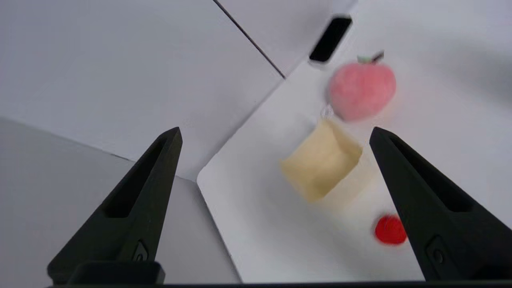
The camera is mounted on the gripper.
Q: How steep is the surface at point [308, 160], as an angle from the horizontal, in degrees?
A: 77
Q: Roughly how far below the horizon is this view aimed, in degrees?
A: 47
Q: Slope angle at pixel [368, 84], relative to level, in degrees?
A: 27
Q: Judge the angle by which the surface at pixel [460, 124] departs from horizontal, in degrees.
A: 0
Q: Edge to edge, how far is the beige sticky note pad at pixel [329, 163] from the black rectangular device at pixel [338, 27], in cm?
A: 22.5
